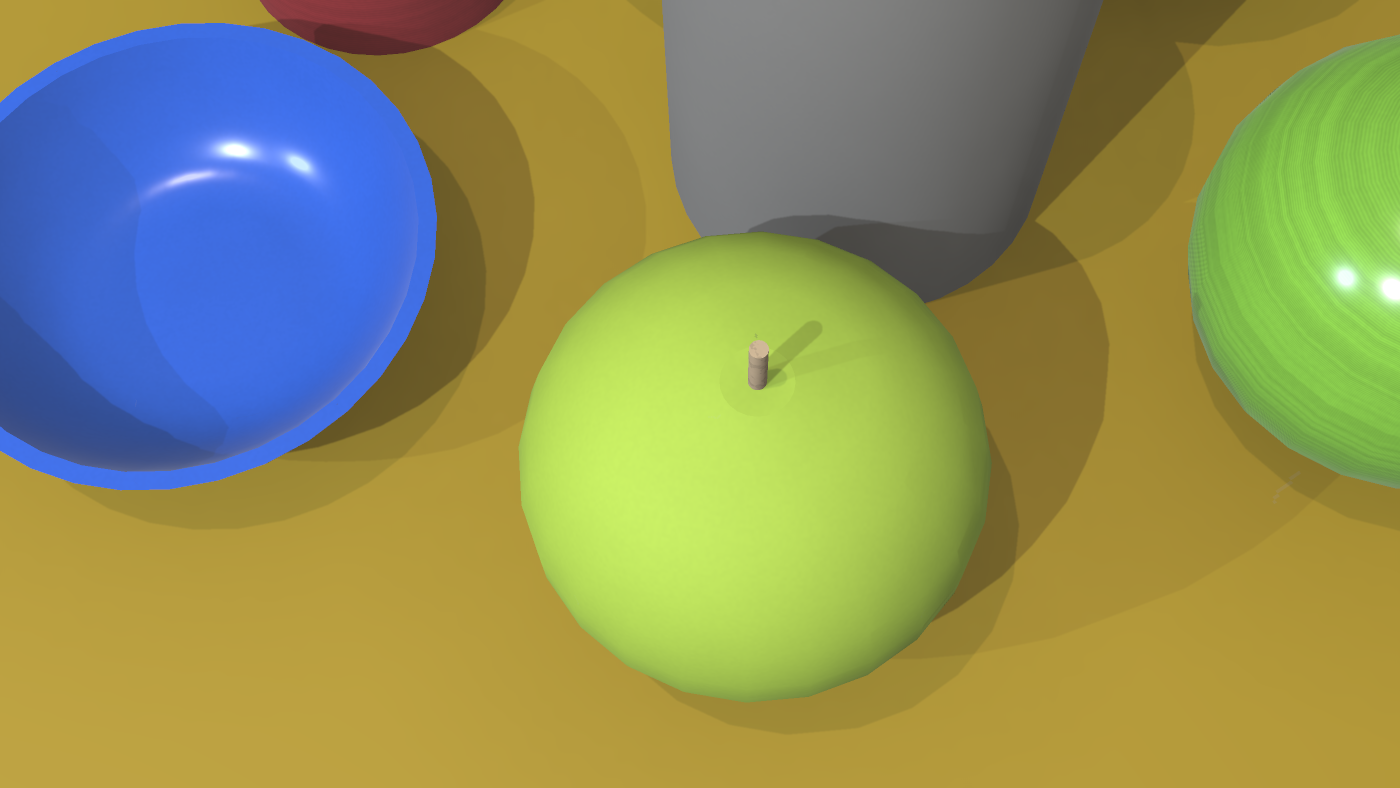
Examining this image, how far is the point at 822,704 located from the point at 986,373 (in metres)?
0.06

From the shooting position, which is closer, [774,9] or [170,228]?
[774,9]

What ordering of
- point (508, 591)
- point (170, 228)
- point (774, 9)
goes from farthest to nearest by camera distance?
point (170, 228) > point (508, 591) > point (774, 9)

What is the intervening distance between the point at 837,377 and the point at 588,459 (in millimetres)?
35

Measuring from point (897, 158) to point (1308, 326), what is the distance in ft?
0.20

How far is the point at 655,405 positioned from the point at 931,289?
0.277 ft

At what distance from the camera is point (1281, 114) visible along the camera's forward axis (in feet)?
0.80

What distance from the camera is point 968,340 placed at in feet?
0.94

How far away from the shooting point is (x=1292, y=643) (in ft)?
0.87

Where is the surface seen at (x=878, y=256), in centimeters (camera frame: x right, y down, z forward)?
(2.9, -2.2, 26.8)

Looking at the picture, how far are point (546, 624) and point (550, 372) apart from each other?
0.05 metres

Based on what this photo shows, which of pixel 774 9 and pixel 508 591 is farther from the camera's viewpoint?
pixel 508 591

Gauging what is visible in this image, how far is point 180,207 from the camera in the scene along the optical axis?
0.29m

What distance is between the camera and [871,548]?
215 millimetres

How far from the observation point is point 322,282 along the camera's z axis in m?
0.29

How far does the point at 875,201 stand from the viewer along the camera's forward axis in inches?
9.88

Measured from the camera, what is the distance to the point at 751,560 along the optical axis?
21.2cm

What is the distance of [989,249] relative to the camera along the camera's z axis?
0.28 metres

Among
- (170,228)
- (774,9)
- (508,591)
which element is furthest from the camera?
(170,228)

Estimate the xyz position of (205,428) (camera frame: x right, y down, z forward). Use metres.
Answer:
(-0.082, 0.006, 0.275)

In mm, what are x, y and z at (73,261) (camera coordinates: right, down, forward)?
(-109, -23, 288)

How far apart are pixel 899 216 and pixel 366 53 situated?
11.3 cm
